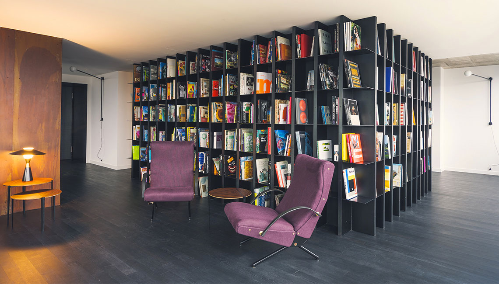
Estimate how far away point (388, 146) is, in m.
4.328
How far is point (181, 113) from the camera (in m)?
6.250
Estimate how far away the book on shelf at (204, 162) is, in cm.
570.7
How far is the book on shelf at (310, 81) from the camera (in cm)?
414.8
